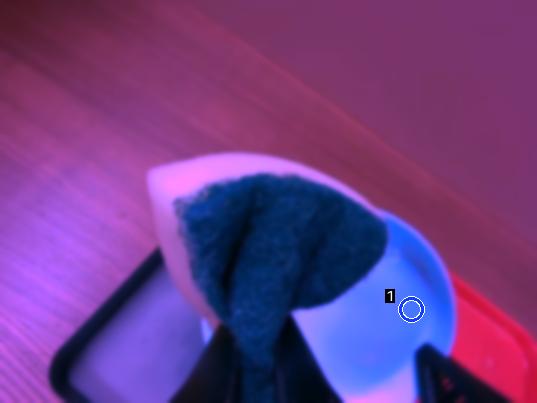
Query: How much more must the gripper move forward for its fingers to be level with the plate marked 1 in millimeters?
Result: Approx. 141 millimetres.
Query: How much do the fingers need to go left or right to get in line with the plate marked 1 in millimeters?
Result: 116 millimetres right.
